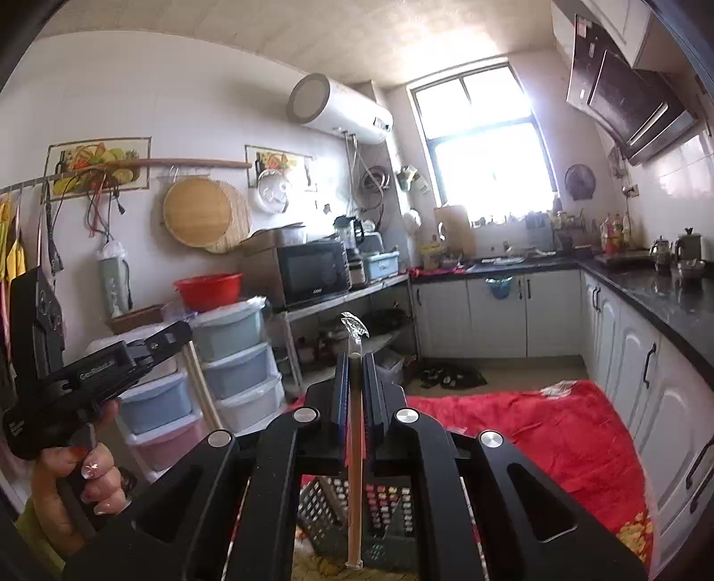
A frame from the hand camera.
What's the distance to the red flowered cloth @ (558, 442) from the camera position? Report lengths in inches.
About 13.1 in.

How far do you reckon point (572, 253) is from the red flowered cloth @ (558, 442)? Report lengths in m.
About 1.788 m.

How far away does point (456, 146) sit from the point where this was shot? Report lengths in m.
About 2.189 m.

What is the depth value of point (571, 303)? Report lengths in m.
About 1.356 m.

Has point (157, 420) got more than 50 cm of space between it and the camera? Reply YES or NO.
YES.

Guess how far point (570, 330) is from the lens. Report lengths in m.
About 1.390 m.

